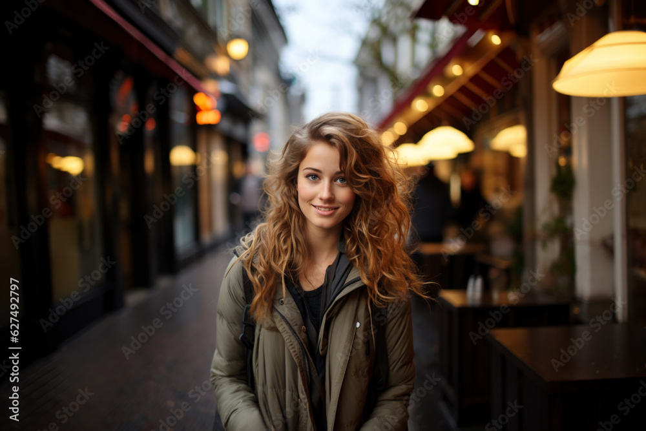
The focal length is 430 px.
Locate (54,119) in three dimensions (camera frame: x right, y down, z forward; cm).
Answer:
(-326, -117, 522)

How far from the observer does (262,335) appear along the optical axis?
1.75m

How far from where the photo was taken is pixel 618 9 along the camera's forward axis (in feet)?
11.4

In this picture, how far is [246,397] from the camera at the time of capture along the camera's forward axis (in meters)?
1.75

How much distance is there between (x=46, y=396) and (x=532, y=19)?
6061 mm

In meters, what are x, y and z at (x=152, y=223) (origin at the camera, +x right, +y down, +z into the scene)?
(-3.32, 0.16, 8.34)

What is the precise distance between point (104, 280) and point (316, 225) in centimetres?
566

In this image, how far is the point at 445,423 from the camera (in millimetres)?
3531

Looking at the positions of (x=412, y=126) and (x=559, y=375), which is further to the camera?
(x=412, y=126)

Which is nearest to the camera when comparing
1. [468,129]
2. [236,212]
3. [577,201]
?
[577,201]

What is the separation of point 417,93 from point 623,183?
4.86 meters

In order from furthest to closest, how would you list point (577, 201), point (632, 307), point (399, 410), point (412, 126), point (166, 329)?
point (412, 126) > point (166, 329) > point (577, 201) > point (632, 307) > point (399, 410)

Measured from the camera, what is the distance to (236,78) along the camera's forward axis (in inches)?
625

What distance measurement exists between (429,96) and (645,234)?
16.6ft

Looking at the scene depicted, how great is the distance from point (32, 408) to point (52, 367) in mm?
902

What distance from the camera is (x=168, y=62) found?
667cm

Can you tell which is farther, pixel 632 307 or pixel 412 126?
pixel 412 126

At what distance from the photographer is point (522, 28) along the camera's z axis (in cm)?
488

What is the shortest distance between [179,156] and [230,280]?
29.4 feet

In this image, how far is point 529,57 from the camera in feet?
17.2

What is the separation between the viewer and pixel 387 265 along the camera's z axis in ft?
6.20

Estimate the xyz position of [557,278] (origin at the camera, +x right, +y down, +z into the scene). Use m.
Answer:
(2.64, 0.71, 4.84)

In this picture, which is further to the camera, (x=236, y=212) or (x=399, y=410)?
(x=236, y=212)
